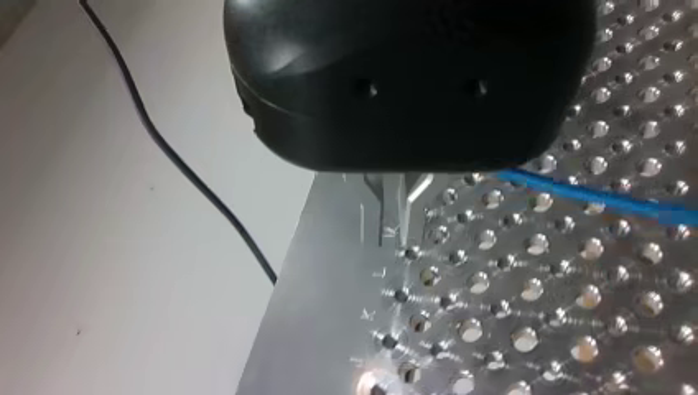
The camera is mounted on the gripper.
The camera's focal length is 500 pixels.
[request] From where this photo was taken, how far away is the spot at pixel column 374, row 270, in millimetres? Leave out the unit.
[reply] 223
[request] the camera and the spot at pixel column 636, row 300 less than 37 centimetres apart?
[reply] Yes.
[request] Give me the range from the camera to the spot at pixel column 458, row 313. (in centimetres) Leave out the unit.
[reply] 20.1
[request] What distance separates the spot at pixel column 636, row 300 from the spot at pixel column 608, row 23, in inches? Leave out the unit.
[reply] 5.9
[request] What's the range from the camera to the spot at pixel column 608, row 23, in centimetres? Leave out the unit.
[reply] 25.6
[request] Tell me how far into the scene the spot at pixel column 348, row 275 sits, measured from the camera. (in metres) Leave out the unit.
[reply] 0.226
